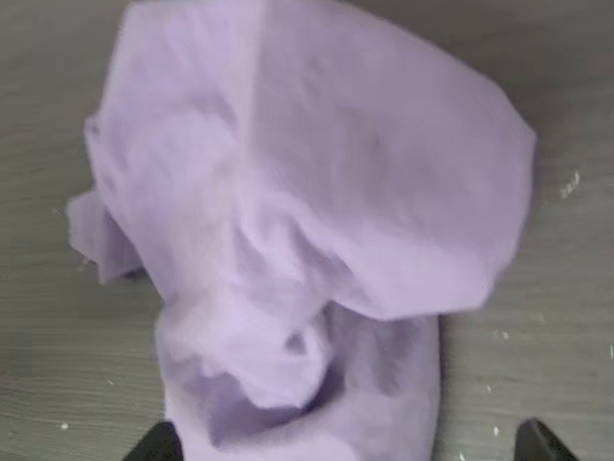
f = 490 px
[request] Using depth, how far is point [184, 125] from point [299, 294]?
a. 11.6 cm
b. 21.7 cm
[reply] a
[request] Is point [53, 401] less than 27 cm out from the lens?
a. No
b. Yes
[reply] a
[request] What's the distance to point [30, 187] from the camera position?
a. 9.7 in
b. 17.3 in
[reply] b
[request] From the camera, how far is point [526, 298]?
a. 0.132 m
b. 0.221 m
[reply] b
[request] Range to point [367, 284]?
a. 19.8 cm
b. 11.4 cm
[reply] a
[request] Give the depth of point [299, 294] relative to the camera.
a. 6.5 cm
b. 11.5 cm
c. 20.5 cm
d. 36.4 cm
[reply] c
